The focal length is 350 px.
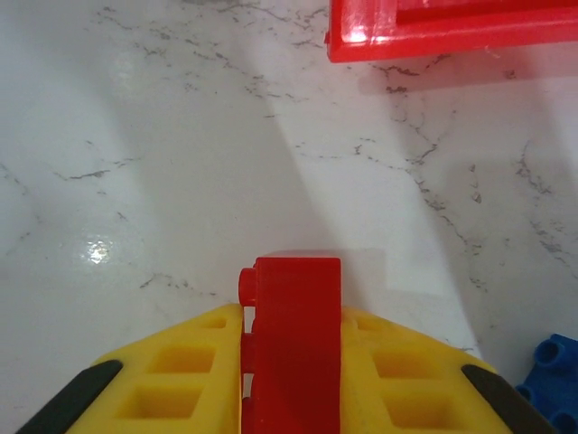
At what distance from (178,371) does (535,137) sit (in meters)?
0.129

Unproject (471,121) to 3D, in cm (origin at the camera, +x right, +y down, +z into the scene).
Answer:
(6.2, -3.2, 11.8)

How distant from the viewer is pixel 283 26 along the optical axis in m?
0.119

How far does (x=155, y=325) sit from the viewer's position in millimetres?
111

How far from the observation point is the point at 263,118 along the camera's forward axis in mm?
117

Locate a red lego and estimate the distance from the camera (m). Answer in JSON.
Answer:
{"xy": [294, 336], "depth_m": 0.079}

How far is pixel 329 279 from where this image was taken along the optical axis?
0.080m

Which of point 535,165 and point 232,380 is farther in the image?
point 535,165

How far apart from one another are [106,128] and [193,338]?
0.079 m

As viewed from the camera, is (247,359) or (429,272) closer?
(247,359)

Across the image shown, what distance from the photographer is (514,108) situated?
0.389 ft

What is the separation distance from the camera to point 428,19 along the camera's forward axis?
85mm

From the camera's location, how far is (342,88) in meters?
0.118

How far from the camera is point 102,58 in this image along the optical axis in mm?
117

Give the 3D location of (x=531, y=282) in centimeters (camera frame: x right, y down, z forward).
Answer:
(8.0, 2.2, 11.5)

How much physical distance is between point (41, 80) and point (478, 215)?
0.497 feet

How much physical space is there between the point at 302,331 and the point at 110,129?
3.53 inches

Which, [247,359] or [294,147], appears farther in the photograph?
[294,147]
